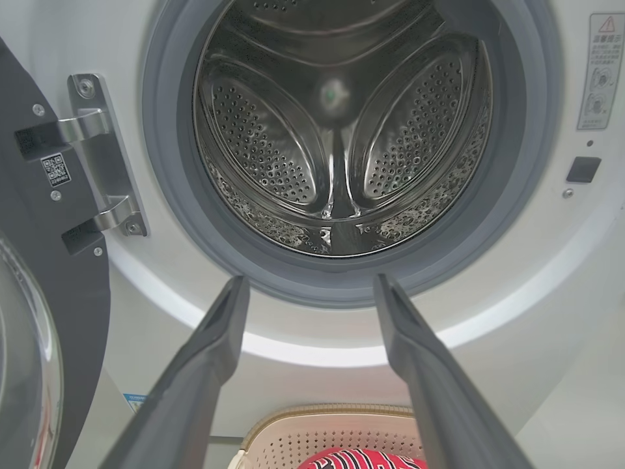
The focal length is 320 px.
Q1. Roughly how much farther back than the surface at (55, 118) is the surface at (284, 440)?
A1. Roughly 0.209 m.

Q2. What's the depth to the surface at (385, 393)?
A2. 0.392 m from the camera.

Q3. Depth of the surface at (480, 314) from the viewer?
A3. 0.338 m or so.

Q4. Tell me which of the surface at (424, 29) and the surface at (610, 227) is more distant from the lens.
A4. The surface at (424, 29) sits farther back.

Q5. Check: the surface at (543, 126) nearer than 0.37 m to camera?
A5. Yes

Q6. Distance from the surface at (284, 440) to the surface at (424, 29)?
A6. I get 0.612 m.

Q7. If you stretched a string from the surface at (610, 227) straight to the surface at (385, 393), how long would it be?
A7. I'd say 0.288 m.

